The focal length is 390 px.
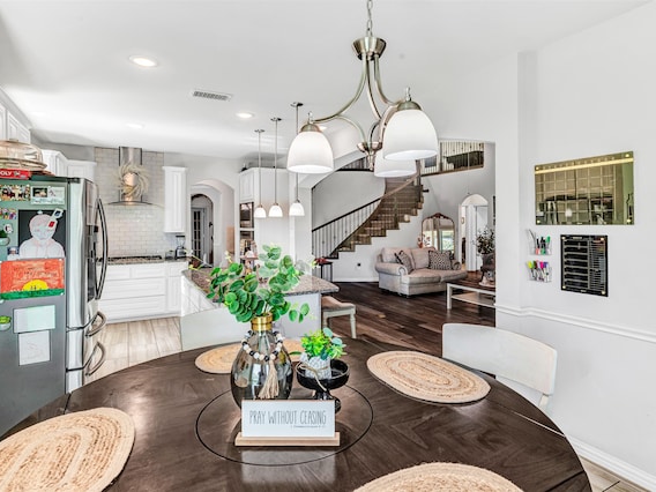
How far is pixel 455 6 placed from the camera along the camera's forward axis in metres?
2.01

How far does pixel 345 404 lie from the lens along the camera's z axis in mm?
1317

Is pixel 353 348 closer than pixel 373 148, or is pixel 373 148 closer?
pixel 373 148

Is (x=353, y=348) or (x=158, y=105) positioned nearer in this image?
(x=353, y=348)

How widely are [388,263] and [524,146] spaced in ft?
18.9

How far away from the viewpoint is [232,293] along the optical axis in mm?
1169

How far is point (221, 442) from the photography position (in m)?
1.08

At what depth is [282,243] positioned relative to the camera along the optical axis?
6.29 meters

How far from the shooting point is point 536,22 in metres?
2.17

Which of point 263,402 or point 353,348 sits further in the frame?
point 353,348

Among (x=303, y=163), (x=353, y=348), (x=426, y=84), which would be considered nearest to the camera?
(x=303, y=163)

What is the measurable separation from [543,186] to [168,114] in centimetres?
361

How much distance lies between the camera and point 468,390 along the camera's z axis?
1.38 m

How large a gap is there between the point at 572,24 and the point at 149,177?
5.72 metres

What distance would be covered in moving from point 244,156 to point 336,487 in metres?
6.13

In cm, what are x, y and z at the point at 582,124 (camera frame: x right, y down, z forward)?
(153, -73, 230)

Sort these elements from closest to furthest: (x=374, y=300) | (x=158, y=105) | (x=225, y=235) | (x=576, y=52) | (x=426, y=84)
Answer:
1. (x=576, y=52)
2. (x=426, y=84)
3. (x=158, y=105)
4. (x=374, y=300)
5. (x=225, y=235)

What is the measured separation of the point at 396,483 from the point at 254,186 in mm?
5572

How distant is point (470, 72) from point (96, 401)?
301cm

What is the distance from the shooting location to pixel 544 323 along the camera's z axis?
2545mm

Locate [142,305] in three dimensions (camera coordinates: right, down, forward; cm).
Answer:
(-271, 87, 568)

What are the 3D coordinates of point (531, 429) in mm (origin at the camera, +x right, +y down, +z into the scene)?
(610, 548, 1148)

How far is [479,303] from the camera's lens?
19.4ft
